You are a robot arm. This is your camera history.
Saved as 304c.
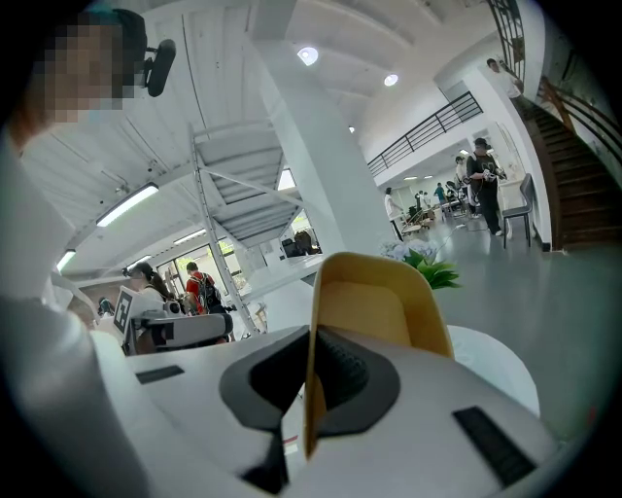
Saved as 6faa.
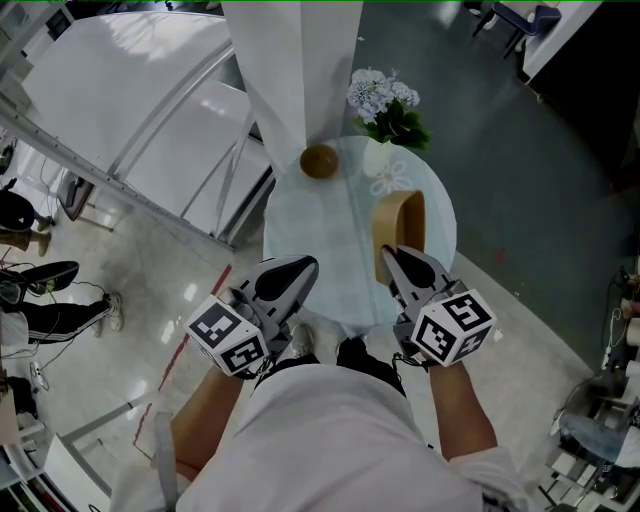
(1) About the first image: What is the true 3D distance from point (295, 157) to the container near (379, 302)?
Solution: roughly 62.2cm
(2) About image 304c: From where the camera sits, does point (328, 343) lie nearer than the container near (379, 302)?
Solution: yes
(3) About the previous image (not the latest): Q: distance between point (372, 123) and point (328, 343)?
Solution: roughly 650.8cm
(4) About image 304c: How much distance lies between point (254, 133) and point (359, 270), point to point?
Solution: roughly 98.8cm
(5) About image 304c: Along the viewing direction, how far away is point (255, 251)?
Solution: roughly 482.6cm
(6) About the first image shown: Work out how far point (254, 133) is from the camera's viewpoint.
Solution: roughly 69.7cm
